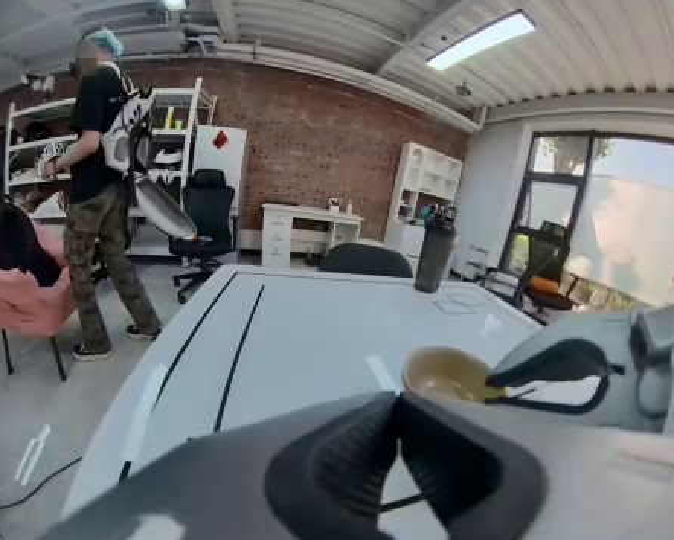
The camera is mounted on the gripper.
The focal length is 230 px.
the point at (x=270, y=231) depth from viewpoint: 2.7 m
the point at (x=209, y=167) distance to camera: 2.3 m
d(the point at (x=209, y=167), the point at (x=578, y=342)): 2.9 m
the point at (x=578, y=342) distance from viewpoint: 0.1 m
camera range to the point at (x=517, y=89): 1.9 m
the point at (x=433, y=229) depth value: 0.5 m
